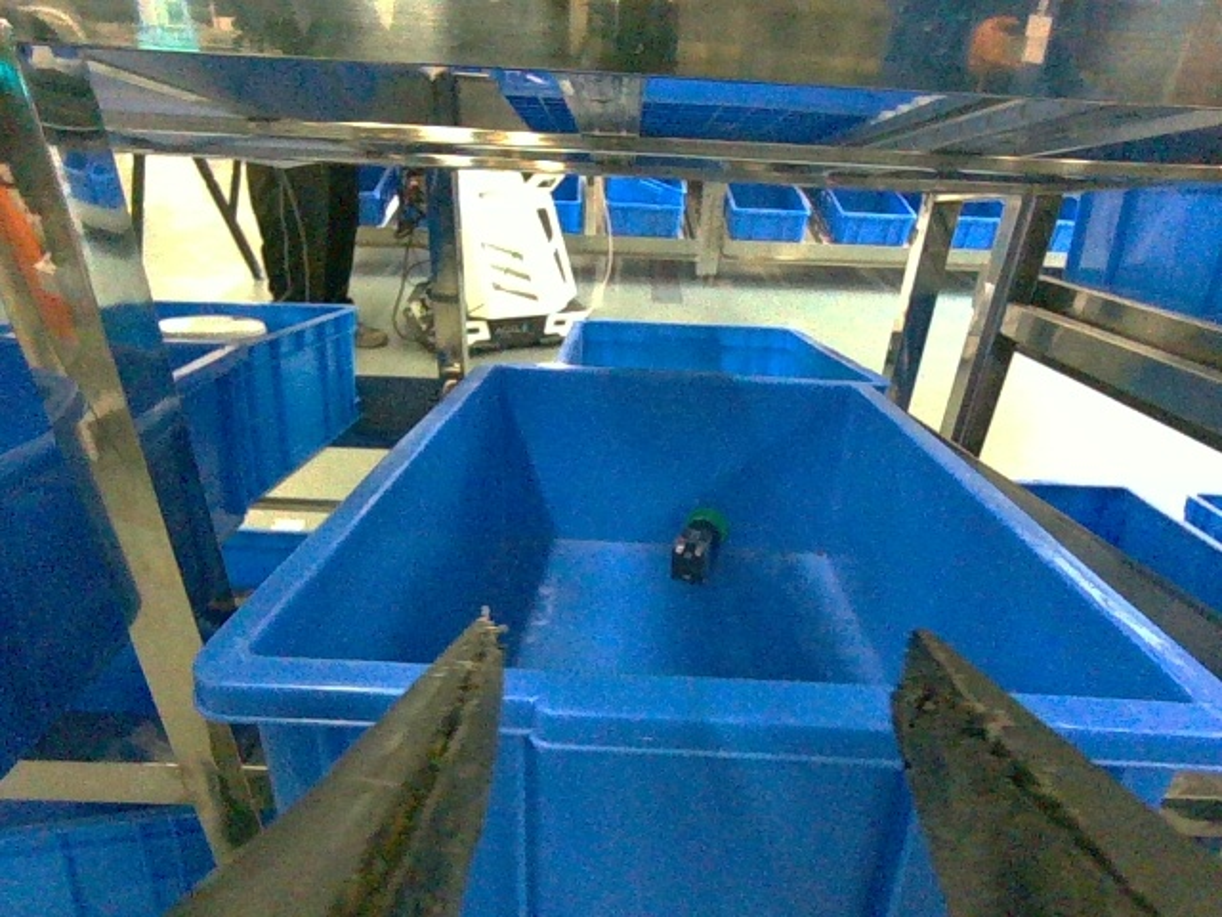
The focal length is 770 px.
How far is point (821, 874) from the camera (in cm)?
27.0
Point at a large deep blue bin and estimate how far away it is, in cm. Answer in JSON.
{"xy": [697, 763], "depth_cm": 25.2}
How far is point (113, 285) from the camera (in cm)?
32.3
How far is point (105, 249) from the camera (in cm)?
31.8
